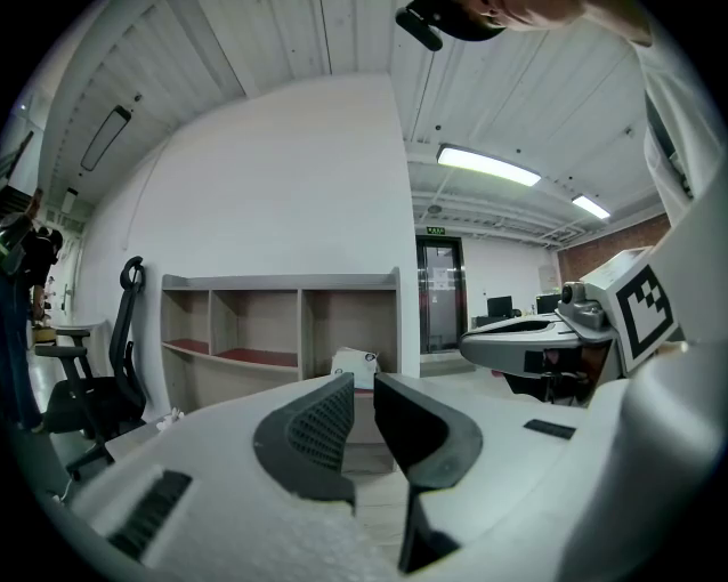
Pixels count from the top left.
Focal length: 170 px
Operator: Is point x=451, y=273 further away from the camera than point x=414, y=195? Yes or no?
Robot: Yes.
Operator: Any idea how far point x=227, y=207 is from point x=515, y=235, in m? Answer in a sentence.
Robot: The distance separating point x=227, y=207 and point x=515, y=235 is roughly 4.65 m.
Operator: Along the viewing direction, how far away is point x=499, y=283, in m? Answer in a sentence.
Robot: The estimated depth of point x=499, y=283 from the camera is 3.14 m.
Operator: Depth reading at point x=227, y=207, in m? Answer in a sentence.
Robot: The camera is separated from point x=227, y=207 by 0.59 m.
